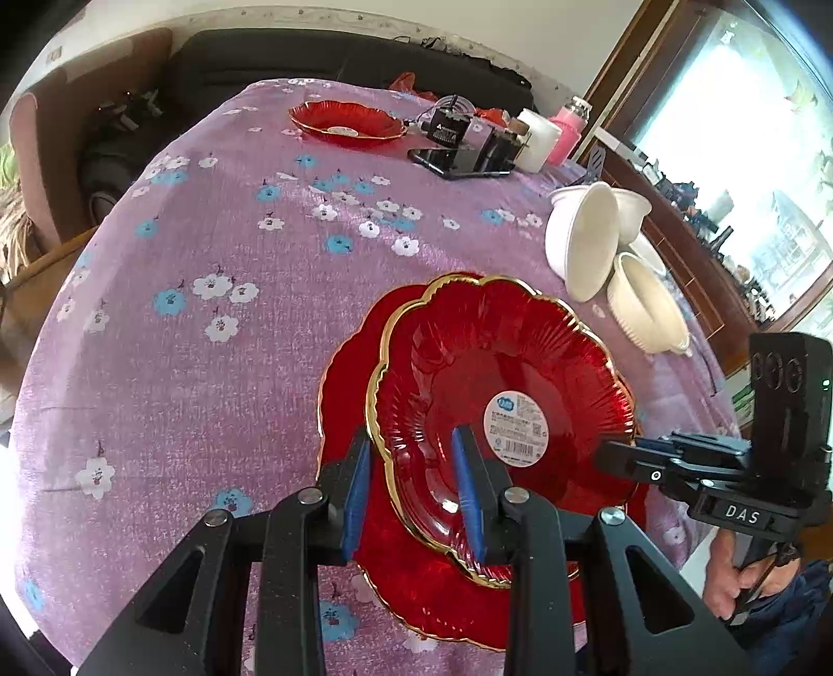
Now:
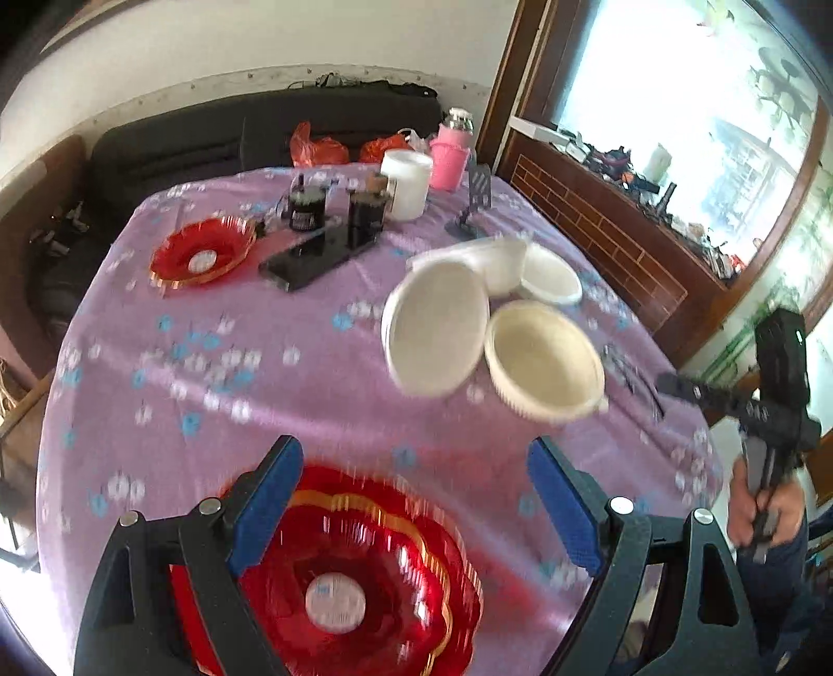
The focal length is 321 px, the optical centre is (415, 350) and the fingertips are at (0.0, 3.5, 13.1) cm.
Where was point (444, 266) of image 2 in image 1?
[606, 192]
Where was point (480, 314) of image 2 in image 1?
[612, 247]
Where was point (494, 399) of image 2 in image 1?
[611, 321]
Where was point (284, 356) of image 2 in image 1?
[444, 221]
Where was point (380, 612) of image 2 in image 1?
[557, 452]
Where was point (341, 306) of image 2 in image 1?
[489, 206]
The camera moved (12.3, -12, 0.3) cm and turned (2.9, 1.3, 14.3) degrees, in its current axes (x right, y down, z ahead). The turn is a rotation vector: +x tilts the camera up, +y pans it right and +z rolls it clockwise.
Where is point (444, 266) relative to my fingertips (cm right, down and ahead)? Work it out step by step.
In image 1: (606, 192)
Lens distortion: too large to triangulate
Estimated depth ≈ 26.5 cm
Right of the camera ≈ 2.4 cm
Down from the camera ≈ -7.1 cm
From the fingertips = (right, down, depth) - fingertips = (2.4, -7.1, 26.5) - (0.0, 3.5, 13.1) = (2.4, -10.6, 13.4) cm
Would the fingertips close on that exact spot? no
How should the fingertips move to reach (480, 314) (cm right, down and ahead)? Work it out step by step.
In image 1: (612, 247)
Lens distortion: too large to triangulate
Estimated depth ≈ 31.8 cm
Right of the camera = (x - centre x) · depth / focal length = (480 - 415) · 31.8 / 321 = 6.4 cm
Down from the camera = (y - centre y) · depth / focal length = (314 - 350) · 31.8 / 321 = -3.6 cm
From the fingertips = (right, down, depth) - fingertips = (6.4, -3.6, 31.8) - (0.0, 3.5, 13.1) = (6.4, -7.1, 18.7) cm
Would the fingertips close on that exact spot? no
